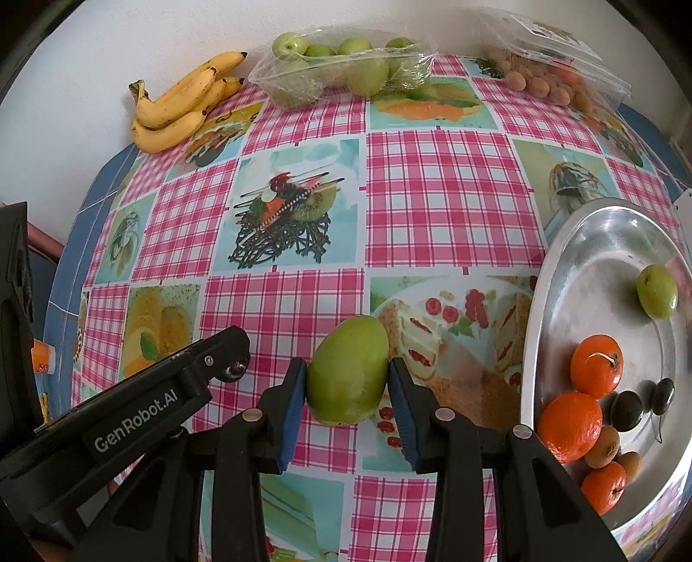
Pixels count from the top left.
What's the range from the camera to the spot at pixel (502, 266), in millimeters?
144 mm
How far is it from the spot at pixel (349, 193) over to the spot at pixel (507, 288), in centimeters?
12.5 cm
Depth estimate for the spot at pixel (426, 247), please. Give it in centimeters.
15.8 cm
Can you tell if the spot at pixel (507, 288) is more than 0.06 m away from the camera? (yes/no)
yes
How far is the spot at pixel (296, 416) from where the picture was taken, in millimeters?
93 mm
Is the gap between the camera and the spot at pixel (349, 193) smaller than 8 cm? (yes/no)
no
